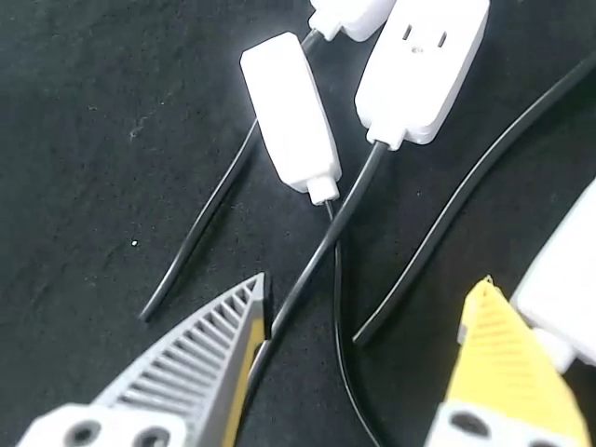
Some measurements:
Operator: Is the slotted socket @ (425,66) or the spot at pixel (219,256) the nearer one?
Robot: The slotted socket @ (425,66).
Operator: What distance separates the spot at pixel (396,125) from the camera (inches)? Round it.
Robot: About 6 in.
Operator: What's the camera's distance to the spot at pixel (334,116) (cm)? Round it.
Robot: About 17 cm.
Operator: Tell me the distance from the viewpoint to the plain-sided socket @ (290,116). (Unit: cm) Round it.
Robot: About 14 cm.
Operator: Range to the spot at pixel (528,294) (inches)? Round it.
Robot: About 5 in.
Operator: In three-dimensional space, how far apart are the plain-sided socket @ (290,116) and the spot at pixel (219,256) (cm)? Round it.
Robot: About 6 cm.
